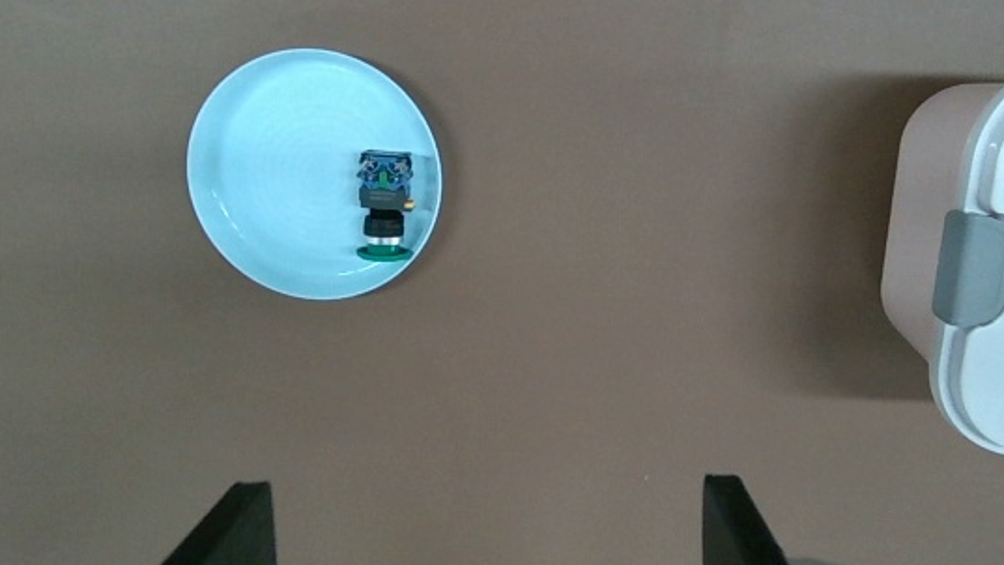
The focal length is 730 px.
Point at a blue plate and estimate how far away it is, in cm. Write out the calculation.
Position in the image: (281, 133)
Opposite edges: (314, 49), (314, 298)
Size in the image = 298 - 49 = 249 px
Actual size ≈ 18.4 cm
Depth = focal length × actual size / size in the image = 730 × 18.4 / 249 = 53.9 cm
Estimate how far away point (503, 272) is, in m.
0.558
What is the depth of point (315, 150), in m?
0.533
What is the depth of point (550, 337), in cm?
57.1
